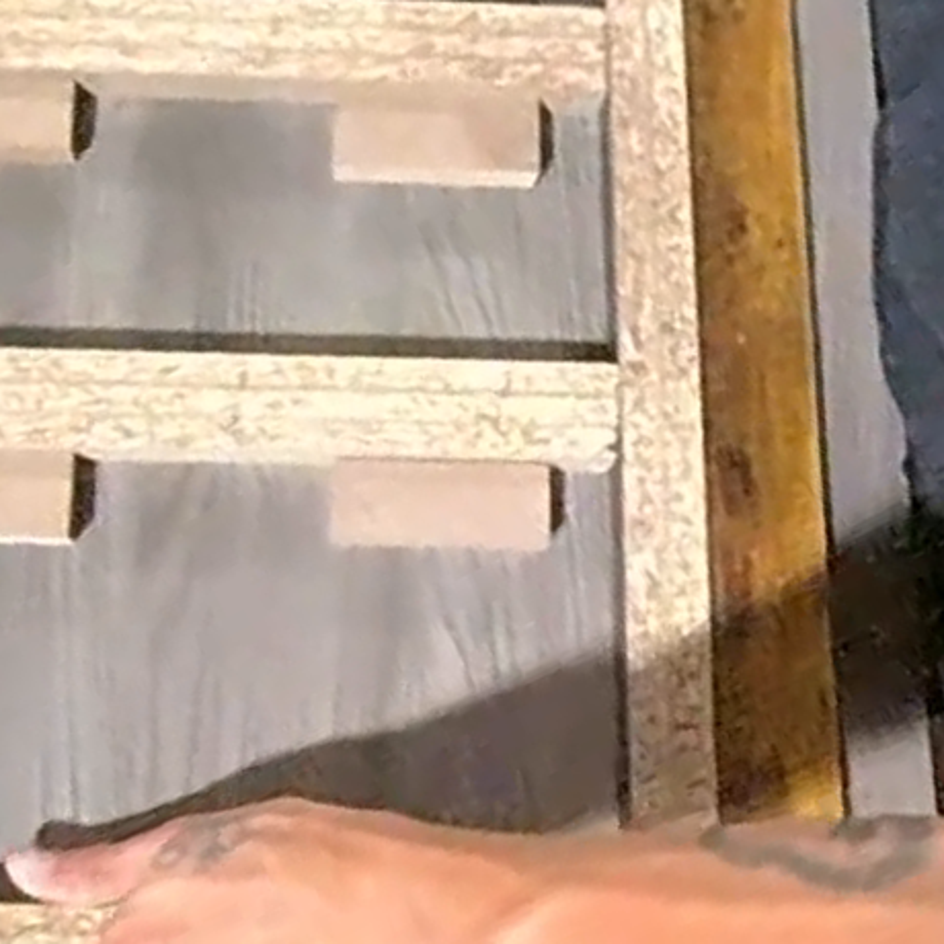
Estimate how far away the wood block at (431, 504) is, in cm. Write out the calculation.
Edges: (329, 501), (560, 507)
True span ≈ 8.6 cm
Apparent span = √((560 - 329)² + (507 - 501)²) = 231 px
Focal length ≈ 1380 px
Depth = focal length · true span / apparent span = 1380 · 8.6 / 231 = 51.4 cm
